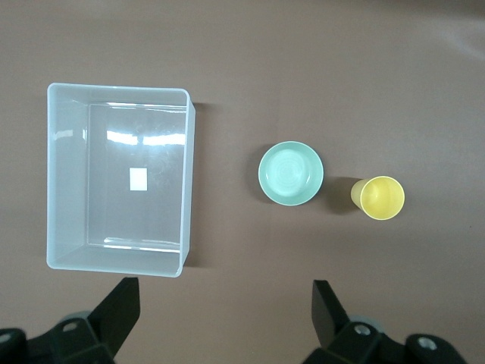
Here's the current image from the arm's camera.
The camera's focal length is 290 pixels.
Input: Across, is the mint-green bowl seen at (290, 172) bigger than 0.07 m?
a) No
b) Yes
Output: b
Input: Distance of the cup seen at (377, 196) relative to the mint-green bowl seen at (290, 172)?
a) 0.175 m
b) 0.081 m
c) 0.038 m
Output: a
